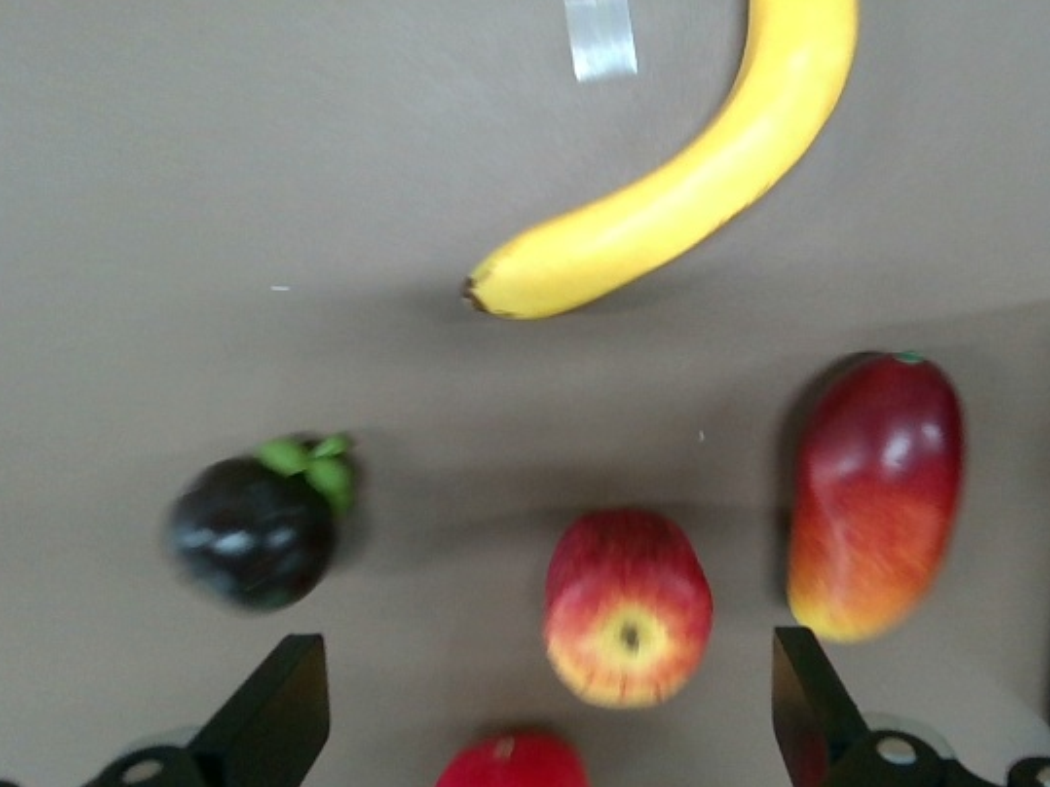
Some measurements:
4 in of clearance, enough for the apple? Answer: yes
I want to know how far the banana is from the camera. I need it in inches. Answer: 10.3 in
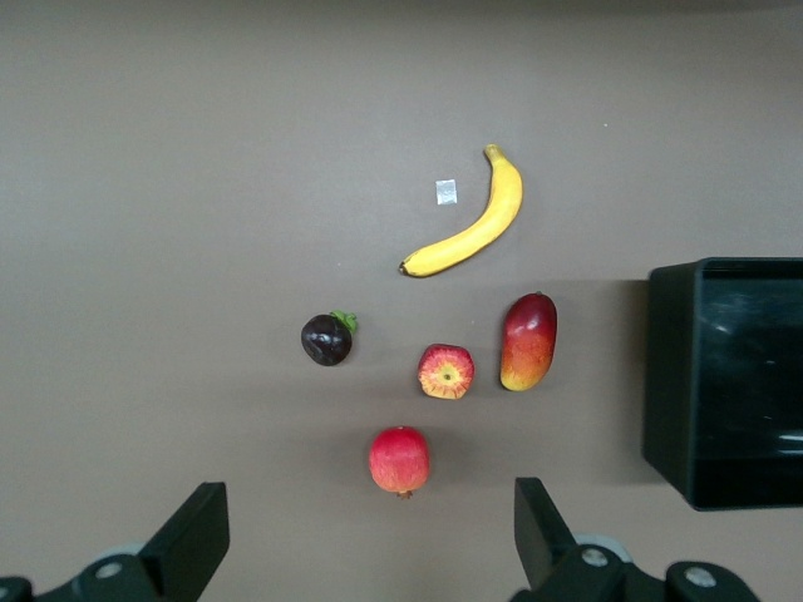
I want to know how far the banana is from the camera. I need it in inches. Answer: 22.5 in
